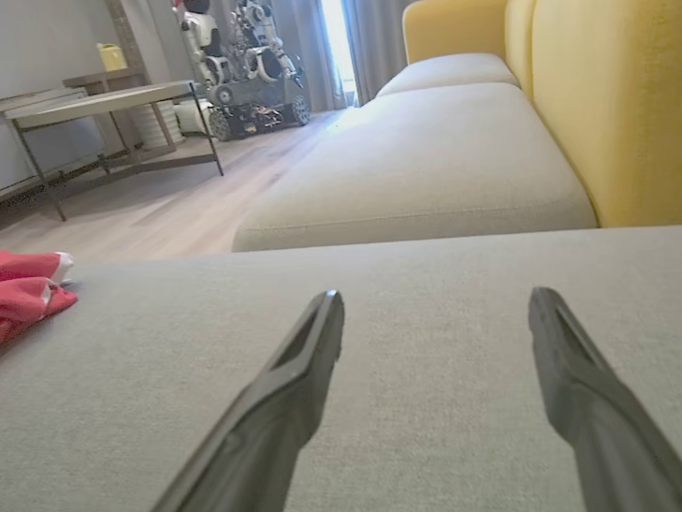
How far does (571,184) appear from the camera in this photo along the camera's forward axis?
0.643m

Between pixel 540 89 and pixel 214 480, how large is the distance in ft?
4.604

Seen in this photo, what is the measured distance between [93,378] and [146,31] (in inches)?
160.62

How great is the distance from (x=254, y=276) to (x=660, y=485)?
17.24 inches

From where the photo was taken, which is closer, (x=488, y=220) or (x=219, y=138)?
(x=488, y=220)

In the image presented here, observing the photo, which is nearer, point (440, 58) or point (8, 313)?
point (8, 313)

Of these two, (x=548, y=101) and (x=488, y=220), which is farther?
(x=548, y=101)

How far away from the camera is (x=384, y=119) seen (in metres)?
1.147

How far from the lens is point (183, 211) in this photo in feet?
6.953

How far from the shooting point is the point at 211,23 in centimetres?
371.4

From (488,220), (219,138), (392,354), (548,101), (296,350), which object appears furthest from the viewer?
(219,138)

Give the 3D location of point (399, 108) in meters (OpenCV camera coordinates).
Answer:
(0.163, -0.406, 1.268)

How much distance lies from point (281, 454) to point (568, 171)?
0.737m

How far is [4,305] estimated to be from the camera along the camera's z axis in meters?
0.447

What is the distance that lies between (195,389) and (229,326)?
2.83 inches

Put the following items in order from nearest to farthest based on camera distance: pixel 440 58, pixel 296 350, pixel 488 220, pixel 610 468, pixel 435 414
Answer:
pixel 610 468 < pixel 296 350 < pixel 435 414 < pixel 488 220 < pixel 440 58

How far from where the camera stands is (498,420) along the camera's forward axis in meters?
0.235

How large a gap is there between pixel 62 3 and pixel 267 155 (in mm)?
1674

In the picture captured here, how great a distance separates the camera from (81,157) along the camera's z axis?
282.9 centimetres

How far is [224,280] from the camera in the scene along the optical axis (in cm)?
48.0

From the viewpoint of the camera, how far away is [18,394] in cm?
37.8

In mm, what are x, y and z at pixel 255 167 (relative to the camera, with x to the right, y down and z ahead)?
(-443, -475, 2611)

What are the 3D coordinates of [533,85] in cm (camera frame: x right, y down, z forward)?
(61.3, -55.0, 140.2)
